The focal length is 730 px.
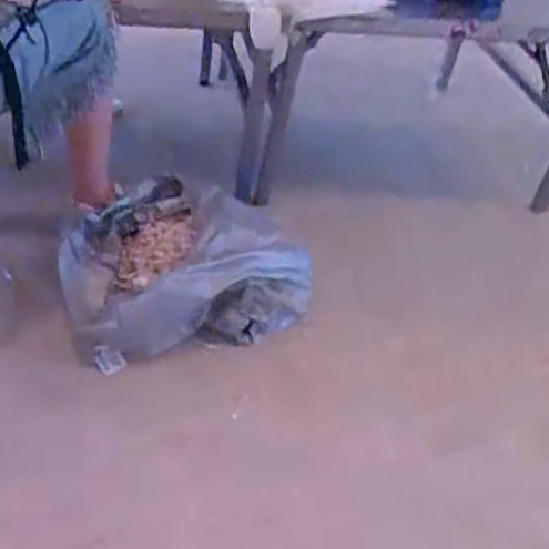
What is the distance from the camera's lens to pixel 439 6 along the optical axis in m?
1.60

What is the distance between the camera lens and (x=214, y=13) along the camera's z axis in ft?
4.89

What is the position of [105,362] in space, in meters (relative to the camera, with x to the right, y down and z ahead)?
(-0.314, 0.163, 1.320)

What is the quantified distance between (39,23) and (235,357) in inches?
25.60

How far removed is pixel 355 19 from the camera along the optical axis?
154.4 centimetres

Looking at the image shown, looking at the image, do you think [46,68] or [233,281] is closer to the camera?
[46,68]

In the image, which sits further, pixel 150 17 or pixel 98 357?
pixel 150 17

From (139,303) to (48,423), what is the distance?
277mm

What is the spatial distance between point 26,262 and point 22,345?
0.19 meters

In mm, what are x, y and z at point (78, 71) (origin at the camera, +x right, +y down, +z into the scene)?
(-363, -369, 1356)

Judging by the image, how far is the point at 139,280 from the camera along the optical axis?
4.764ft

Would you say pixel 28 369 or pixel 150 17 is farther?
pixel 150 17

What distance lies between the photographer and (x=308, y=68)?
5.340 feet

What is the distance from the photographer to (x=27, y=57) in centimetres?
120.4

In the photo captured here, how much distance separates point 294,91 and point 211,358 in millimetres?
663

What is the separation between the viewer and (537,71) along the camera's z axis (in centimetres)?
182.2

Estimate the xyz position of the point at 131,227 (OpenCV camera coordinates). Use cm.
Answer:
(-30.0, -9.5, 151.3)

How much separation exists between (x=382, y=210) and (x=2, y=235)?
3.006 feet

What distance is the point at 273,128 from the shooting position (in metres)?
1.75

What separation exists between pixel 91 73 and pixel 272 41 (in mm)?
374

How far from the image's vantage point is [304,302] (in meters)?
1.43
